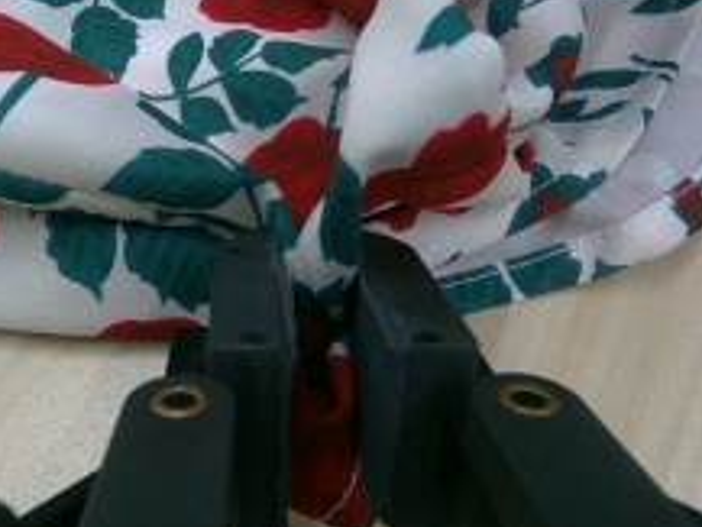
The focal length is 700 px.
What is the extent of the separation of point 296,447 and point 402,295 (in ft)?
0.078

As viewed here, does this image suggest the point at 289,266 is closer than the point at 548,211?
Yes

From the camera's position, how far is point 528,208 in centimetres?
11.8

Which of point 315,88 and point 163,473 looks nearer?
point 163,473

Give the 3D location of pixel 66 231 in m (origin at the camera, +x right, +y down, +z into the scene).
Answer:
(-0.041, -0.005, 0.096)

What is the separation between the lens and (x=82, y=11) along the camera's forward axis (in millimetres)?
133

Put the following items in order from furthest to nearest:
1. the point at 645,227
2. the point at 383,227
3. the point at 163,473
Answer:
the point at 645,227 → the point at 383,227 → the point at 163,473

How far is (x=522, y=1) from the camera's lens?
11.1 centimetres

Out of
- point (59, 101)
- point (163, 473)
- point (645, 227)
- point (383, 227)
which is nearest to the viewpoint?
point (163, 473)

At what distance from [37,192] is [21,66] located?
1.7 centimetres

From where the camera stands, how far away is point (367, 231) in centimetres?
10.4

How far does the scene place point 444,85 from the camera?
93 millimetres

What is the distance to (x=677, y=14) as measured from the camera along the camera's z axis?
0.548 ft

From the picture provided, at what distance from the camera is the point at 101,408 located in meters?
0.105

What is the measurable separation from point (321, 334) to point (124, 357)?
0.027 metres

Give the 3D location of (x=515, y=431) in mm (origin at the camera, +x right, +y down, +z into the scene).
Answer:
(15, 15, 67)

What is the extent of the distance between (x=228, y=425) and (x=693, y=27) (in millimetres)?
150

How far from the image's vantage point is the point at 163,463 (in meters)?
0.058

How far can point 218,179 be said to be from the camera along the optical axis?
0.316ft

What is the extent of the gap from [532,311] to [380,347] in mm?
47

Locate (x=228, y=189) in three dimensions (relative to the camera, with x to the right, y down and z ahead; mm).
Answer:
(-17, -10, 97)

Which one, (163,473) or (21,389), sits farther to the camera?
(21,389)
